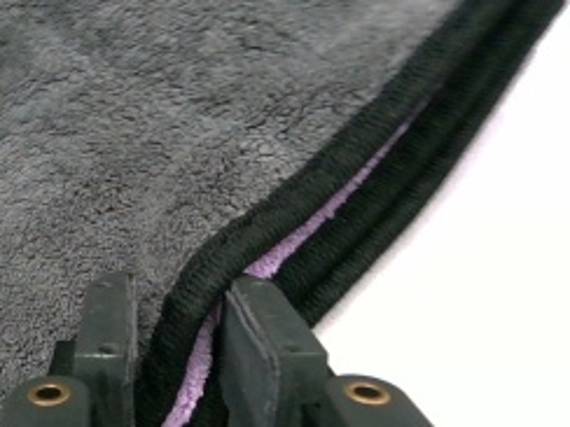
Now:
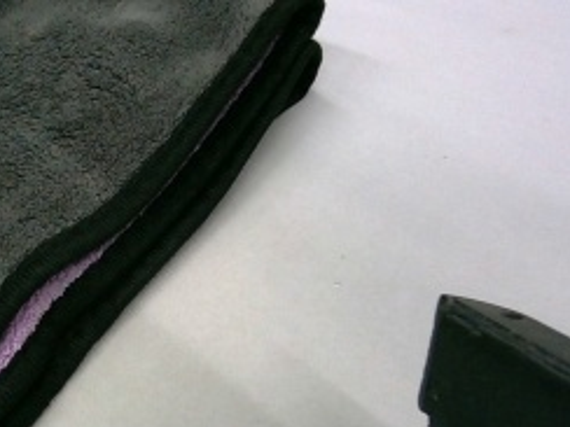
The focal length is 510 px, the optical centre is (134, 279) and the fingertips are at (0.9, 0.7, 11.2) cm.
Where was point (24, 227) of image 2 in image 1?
[176, 220]
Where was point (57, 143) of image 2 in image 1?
[210, 114]
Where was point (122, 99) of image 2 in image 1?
[294, 56]
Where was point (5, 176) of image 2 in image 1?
[151, 160]
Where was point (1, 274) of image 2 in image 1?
[158, 292]
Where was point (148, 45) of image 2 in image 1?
out of view
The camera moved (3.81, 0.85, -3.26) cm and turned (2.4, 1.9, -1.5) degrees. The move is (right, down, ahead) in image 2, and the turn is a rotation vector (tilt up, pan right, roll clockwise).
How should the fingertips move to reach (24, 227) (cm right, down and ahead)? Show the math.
In image 1: (176, 220)
Lens distortion: small
Corrected for the turn = (176, 220) rotated by (-2.4, -1.9, 1.5) degrees = (160, 243)
Shift in x = 160 - 24 = 136 px
Pixels from centre = 160 - 134 = 26 px
Depth = (focal length * move right - pixels from centre * move ahead) / shift = (510 * 3.81 - 26 * (-3.26)) / 136 = (1943.1 - (-84.76)) / 136 = 2027.86 / 136 = 14.9 cm
Right of the camera = (x - centre x) * depth / focal length = (24 - 134) * 14.9 / 510 = -3.2 cm
Down from the camera = (y - centre y) * depth / focal length = (227 - 279) * 14.9 / 510 = -1.5 cm
From the fingertips = (right, down, depth) - fingertips = (-3.2, -1.5, 14.9) - (0.9, 0.7, 11.2) = (-4.1, -2.2, 3.7) cm
Between the fingers? no
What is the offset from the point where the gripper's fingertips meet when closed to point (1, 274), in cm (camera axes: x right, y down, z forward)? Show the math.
In image 1: (158, 292)
Lens distortion: small
Corrected for the turn = (158, 292) rotated by (-2.4, -1.9, 1.5) degrees = (140, 314)
Shift in x = 140 - 1 = 139 px
Pixels from centre = 140 - 134 = 6 px
Depth = (focal length * move right - pixels from centre * move ahead) / shift = (510 * 3.81 - 6 * (-3.26)) / 139 = (1943.1 - (-19.56)) / 139 = 1962.66 / 139 = 14.1 cm
Right of the camera = (x - centre x) * depth / focal length = (1 - 134) * 14.1 / 510 = -3.7 cm
Down from the camera = (y - centre y) * depth / focal length = (274 - 279) * 14.1 / 510 = -0.1 cm
From the fingertips = (right, down, depth) - fingertips = (-3.7, -0.1, 14.1) - (0.9, 0.7, 11.2) = (-4.6, -0.8, 2.9) cm
Between the fingers? no
